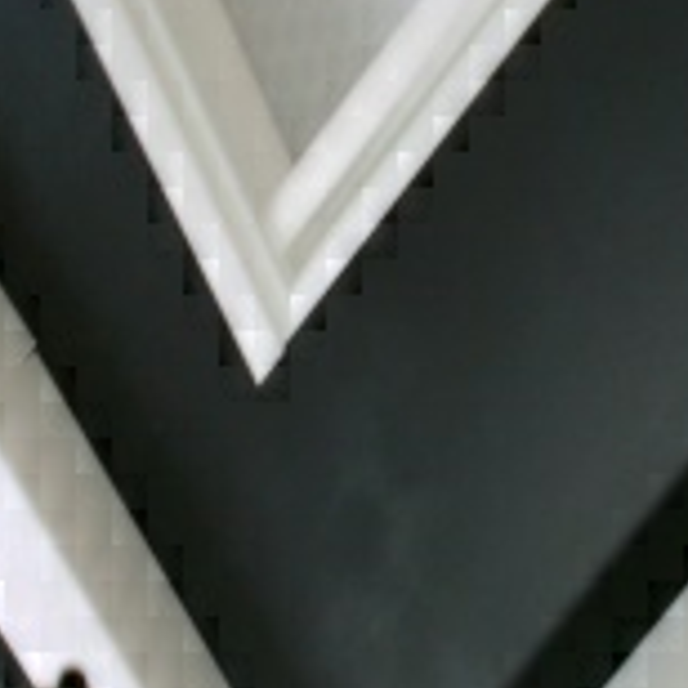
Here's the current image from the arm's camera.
Estimate how far from the lens pixel (x=270, y=667) is.
A) 21.3cm
B) 35.3cm
A) 21.3cm

Work out how far pixel (x=565, y=55) is from the camera's viewpoint.
A) 18.2cm
B) 32.3cm
C) 10.2cm
A) 18.2cm

Depth to pixel (x=681, y=618), please.
A) 19.9cm
B) 34.1cm
A) 19.9cm

